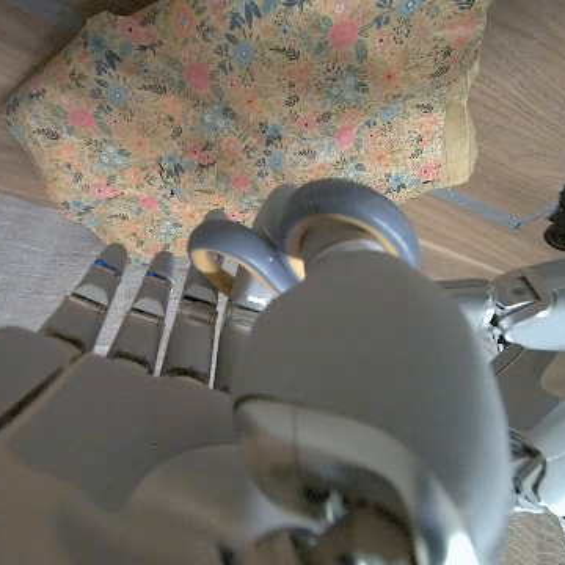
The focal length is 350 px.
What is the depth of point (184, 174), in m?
0.39
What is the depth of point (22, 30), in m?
0.31
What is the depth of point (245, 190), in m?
0.40
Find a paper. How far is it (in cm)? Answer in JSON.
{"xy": [264, 94], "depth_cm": 31.4}
